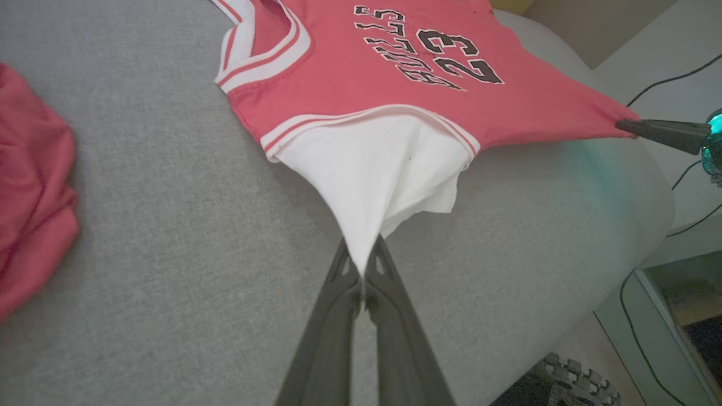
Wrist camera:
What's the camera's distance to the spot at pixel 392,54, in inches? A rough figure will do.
about 11 inches
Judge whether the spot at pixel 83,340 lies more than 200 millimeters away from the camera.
nope
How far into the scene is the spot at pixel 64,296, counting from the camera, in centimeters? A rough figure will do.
about 13 centimeters
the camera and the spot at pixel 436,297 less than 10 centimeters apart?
nope
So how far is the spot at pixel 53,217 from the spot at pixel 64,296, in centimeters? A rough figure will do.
about 4 centimeters
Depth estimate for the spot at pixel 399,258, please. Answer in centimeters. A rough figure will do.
about 20 centimeters
